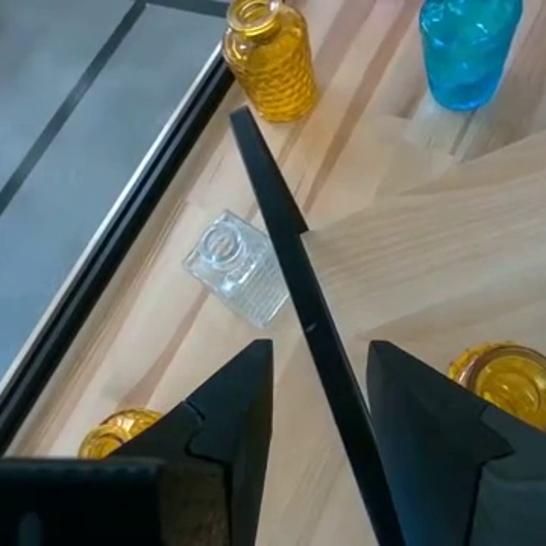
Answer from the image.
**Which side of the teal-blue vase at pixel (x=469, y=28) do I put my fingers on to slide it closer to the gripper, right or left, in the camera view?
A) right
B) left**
A) right

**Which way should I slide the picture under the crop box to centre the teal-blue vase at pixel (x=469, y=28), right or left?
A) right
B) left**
B) left

